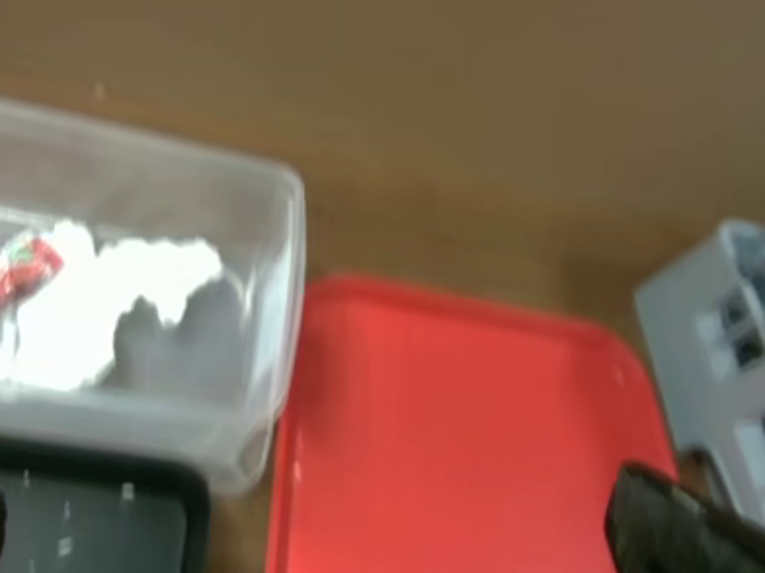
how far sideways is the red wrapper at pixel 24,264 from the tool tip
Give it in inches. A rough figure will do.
From here, 7 in to the left.

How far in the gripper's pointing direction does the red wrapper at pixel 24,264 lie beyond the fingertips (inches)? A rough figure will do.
12 in forward.

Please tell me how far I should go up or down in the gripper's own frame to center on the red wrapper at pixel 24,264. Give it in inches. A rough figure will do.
The up/down move of the end effector in its own frame that lines it up with the red wrapper at pixel 24,264 is 4 in down.

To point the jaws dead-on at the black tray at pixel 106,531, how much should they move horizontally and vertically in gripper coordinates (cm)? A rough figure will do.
To line the gripper up with the black tray at pixel 106,531 in its own frame, it should move 11 cm to the left and 22 cm down.

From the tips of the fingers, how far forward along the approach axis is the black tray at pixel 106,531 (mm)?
Close to 188 mm.

